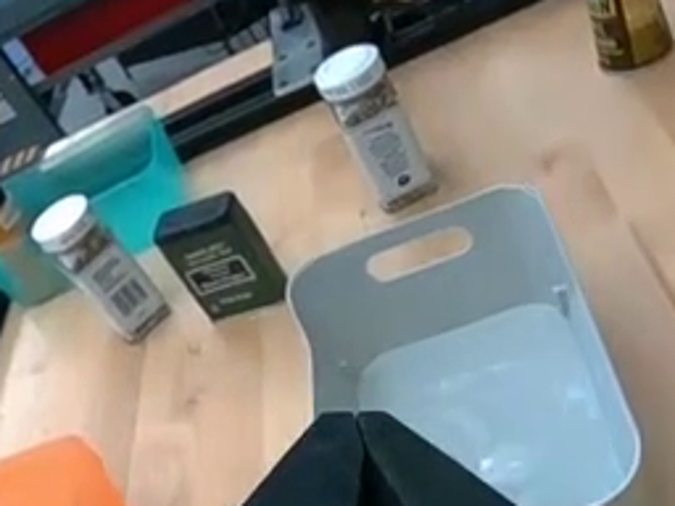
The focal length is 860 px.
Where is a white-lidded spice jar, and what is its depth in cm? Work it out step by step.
Position in the image: (104, 272)
Edge pixels: (50, 209), (155, 323)
Size in pixels = √((155 − 50)² + (323 − 209)²) = 155 px
Physical size ≈ 11.1 cm
Depth = focal length × physical size ÷ size in pixels = 860 × 11.1 ÷ 155 = 61.6 cm
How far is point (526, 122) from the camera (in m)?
0.601
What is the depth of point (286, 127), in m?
0.757
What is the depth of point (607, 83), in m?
0.588
